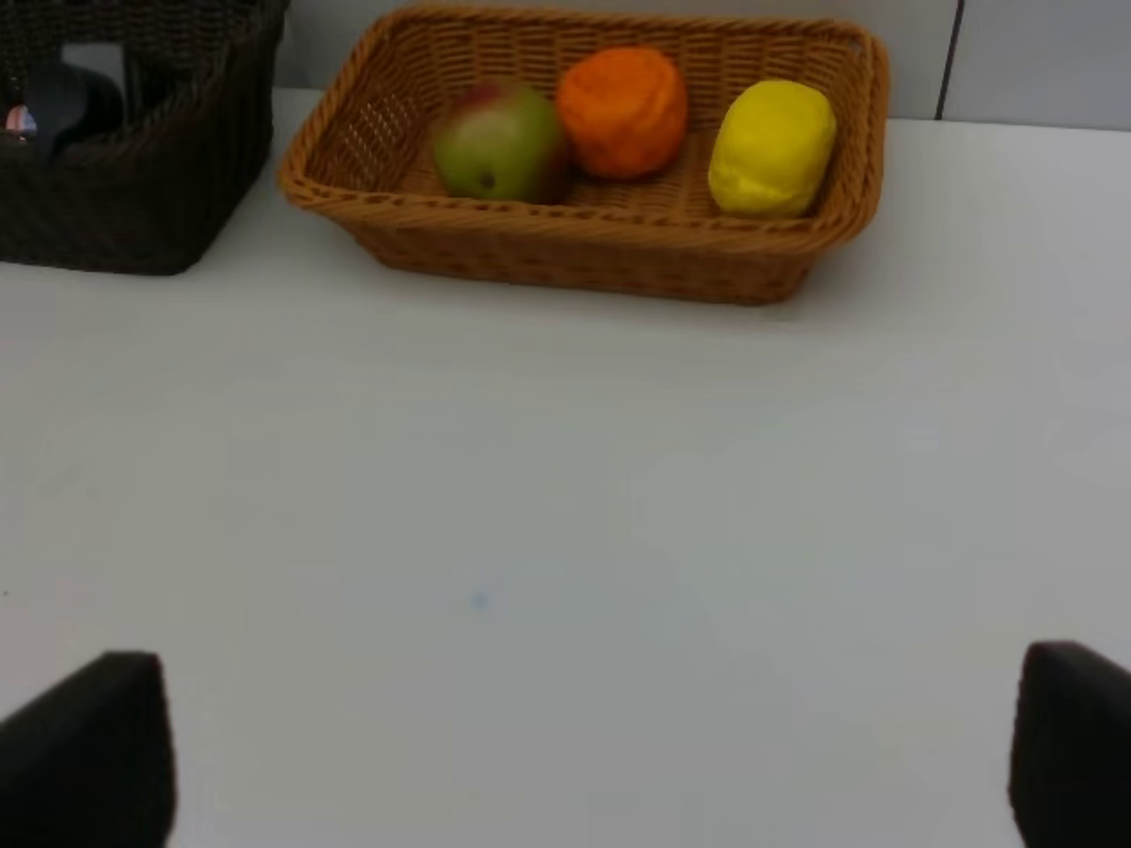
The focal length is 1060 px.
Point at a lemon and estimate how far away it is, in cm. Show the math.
Location: (771, 154)
Edges: (720, 134), (826, 169)
Apparent size = sqrt((826 - 720)**2 + (169 - 134)**2) = 112 px
Real size ~ 5.6 cm
Depth = focal length * real size / apparent size = 1060 * 5.6 / 112 = 53.0 cm
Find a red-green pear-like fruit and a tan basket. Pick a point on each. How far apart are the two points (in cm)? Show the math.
Red-green pear-like fruit: pixel (500, 145), depth ~ 54.7 cm
Tan basket: pixel (654, 237), depth ~ 48.7 cm
Difference in the image plane ~ 9.4 cm
Depth difference = 54.7 - 48.7 = 6.0 cm
Total distance = sqrt(difference in the image plane**2 + depth difference**2) = sqrt(9.4**2 + 6.0**2) = 11.2 cm
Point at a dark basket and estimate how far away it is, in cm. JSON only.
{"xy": [135, 198], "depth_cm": 53.9}
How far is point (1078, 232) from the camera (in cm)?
56.6
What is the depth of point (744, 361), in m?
0.524
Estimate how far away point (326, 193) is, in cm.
52.6
